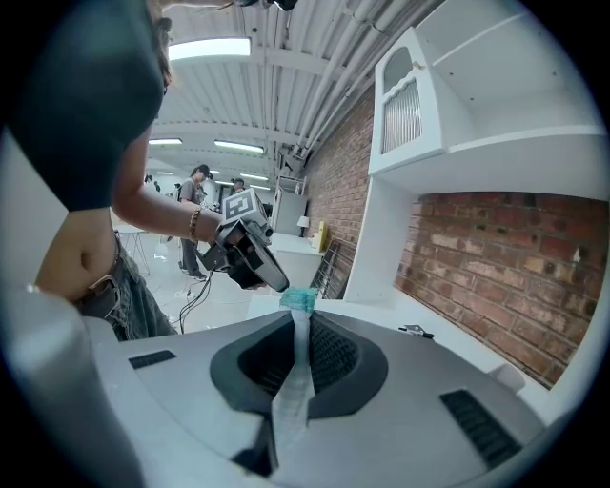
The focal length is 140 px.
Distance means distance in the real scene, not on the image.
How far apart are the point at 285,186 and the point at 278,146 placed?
1312mm

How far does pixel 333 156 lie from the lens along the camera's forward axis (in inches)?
70.02

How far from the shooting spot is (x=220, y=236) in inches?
8.34

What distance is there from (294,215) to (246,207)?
2.433 metres

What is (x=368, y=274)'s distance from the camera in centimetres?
55.0

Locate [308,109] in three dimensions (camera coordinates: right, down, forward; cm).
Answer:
(6.4, -216.5, 186.1)

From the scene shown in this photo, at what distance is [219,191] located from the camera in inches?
152.39

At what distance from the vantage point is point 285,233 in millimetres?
2627

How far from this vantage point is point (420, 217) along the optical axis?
0.549m

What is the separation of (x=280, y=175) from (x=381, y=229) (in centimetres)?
304.1

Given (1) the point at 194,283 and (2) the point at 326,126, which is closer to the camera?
(1) the point at 194,283

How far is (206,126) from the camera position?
2.231 metres

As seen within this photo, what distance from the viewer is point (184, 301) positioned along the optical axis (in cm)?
128.5

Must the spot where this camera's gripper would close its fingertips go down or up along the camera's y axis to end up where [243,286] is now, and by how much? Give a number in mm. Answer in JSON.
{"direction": "down", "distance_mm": 34}

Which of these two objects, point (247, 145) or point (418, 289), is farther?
point (247, 145)

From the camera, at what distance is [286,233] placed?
8.650ft

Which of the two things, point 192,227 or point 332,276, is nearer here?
point 192,227

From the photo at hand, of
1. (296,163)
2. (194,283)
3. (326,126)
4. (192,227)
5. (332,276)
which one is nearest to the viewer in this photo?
(192,227)

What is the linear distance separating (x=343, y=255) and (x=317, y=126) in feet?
6.395

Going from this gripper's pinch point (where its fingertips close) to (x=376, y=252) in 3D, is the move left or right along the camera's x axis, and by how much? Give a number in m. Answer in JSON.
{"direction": "right", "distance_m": 0.293}

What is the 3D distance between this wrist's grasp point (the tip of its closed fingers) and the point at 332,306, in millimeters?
456

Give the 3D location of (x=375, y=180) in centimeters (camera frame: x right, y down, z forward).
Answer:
(26.4, -22.6, 48.2)

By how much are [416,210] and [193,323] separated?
194.8 centimetres

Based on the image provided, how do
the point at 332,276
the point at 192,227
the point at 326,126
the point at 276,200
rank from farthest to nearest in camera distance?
the point at 276,200
the point at 326,126
the point at 332,276
the point at 192,227

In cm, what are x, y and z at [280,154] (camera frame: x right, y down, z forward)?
(-64.0, -232.5, 350.3)

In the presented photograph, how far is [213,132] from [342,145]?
9.260 feet

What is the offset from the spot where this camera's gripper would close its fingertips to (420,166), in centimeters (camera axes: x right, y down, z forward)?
(32.4, -25.7, 19.4)
